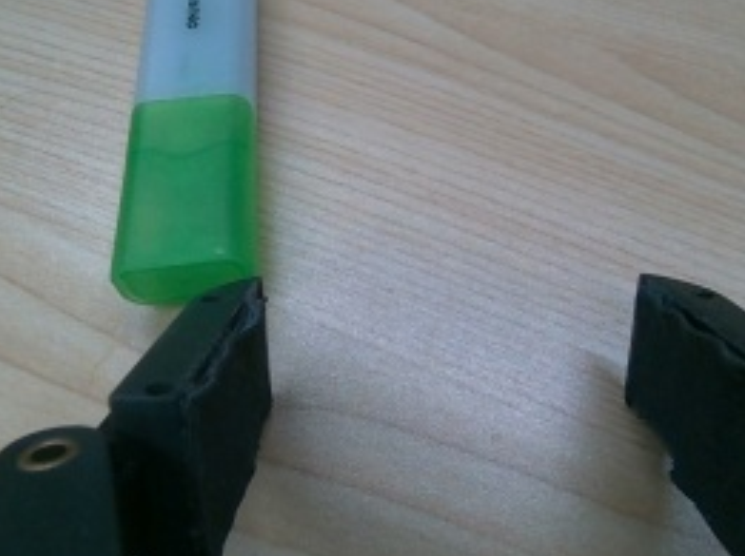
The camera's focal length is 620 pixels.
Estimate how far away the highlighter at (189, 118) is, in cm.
11.6
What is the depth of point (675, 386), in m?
0.080
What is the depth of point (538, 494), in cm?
10.0
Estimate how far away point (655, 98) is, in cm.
14.5
